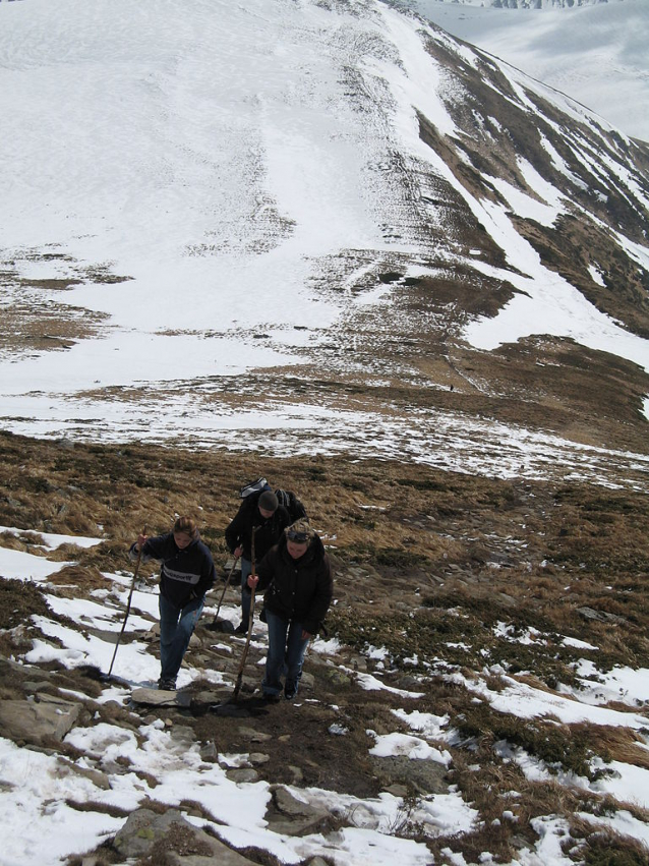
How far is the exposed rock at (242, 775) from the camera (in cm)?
593.0
